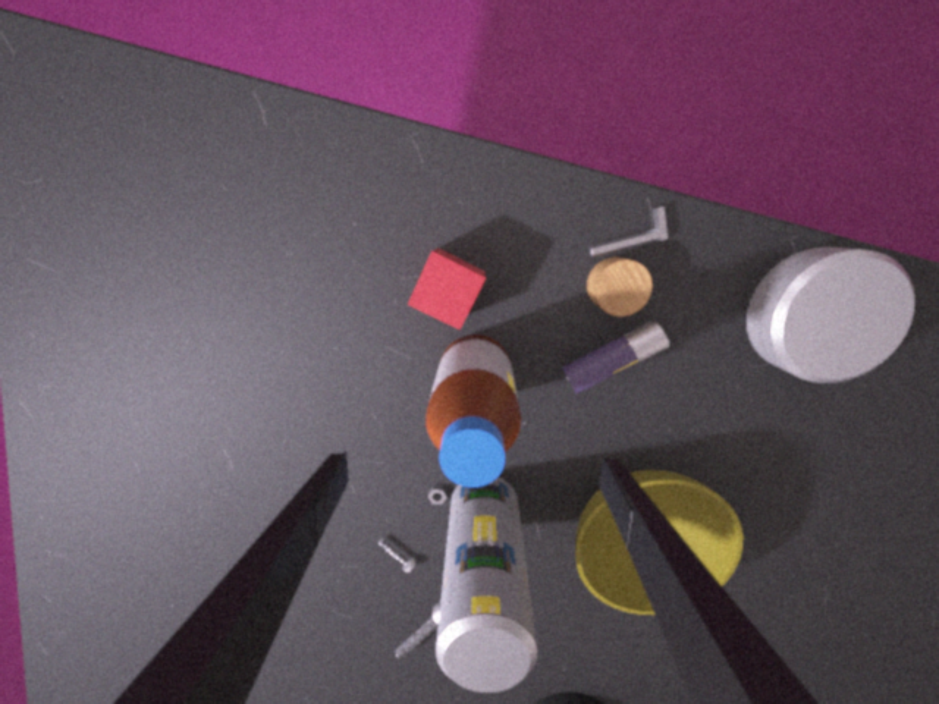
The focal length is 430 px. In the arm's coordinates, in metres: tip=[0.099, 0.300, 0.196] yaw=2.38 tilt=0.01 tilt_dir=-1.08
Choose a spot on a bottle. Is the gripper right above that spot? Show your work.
Bottle: pixel (473, 409)
Going straight down, the gripper lands at: (477, 329)
Gap right in the picture ≈ -0.001 m
Gap up in the picture ≈ -0.013 m
Picture right, in the arm's axes = (cos(yaw), sin(yaw)) = (cos(2.38), sin(2.38)) = (-0.724, 0.690)
Picture up, in the arm's axes = (-sin(yaw), cos(yaw)) = (-0.690, -0.724)
Move = gap right × picture right + gap up × picture up = -0.001 × (-0.724, 0.690) + (-0.013) × (-0.690, -0.724) = (0.010, 0.009) m
Target = tip + move = (0.099, 0.300) + (0.010, 0.009) = (0.109, 0.309) m
Distance to move = √(0.010² + 0.009²) = 0.013 m
Lined up (within 0.02 m)? 0.013 < 0.02, so yes
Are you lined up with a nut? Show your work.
Nut: pixel (437, 497)
Going straight down, the gripper lands at: (477, 329)
Gap right in the picture ≈ -0.029 m
Gap up in the picture ≈ -0.141 m
Picture right, in the arm's axes = (cos(yaw), sin(yaw)) = (cos(2.38), sin(2.38)) = (-0.724, 0.690)
Picture up, in the arm's axes = (-sin(yaw), cos(yaw)) = (-0.690, -0.724)
Move = gap right × picture right + gap up × picture up = -0.029 × (-0.724, 0.690) + (-0.141) × (-0.690, -0.724) = (0.118, 0.082) m
Target = tip + move = (0.099, 0.300) + (0.118, 0.082) = (0.217, 0.382) m
Distance to move = √(0.118² + 0.082²) = 0.144 m
Lined up (within 0.02 m)? 0.144 ≥ 0.02, so no
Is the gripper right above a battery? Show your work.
Battery: pixel (616, 357)
Going straight down, the gripper lands at: (477, 329)
Gap right in the picture ≈ 0.094 m
Gap up in the picture ≈ -0.012 m
Picture right, in the arm's axes = (cos(yaw), sin(yaw)) = (cos(2.38), sin(2.38)) = (-0.724, 0.690)
Picture up, in the arm's axes = (-sin(yaw), cos(yaw)) = (-0.690, -0.724)
Move = gap right × picture right + gap up × picture up = 0.094 × (-0.724, 0.690) + (-0.012) × (-0.690, -0.724) = (-0.060, 0.074) m
Target = tip + move = (0.099, 0.300) + (-0.060, 0.074) = (0.039, 0.374) m
Distance to move = √((-0.060)² + 0.074²) = 0.095 m
Lined up (within 0.02 m)? 0.095 ≥ 0.02, so no
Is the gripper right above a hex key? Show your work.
Hex key: pixel (636, 238)
Going straight down, the gripper lands at: (477, 329)
Gap right in the picture ≈ 0.102 m
Gap up in the picture ≈ 0.065 m
Picture right, in the arm's axes = (cos(yaw), sin(yaw)) = (cos(2.38), sin(2.38)) = (-0.724, 0.690)
Picture up, in the arm's axes = (-sin(yaw), cos(yaw)) = (-0.690, -0.724)
Move = gap right × picture right + gap up × picture up = 0.102 × (-0.724, 0.690) + 0.065 × (-0.690, -0.724) = (-0.119, 0.023) m
Target = tip + move = (0.099, 0.300) + (-0.119, 0.023) = (-0.020, 0.323) m
Distance to move = √((-0.119)² + 0.023²) = 0.121 m
Lined up (within 0.02 m)? 0.121 ≥ 0.02, so no
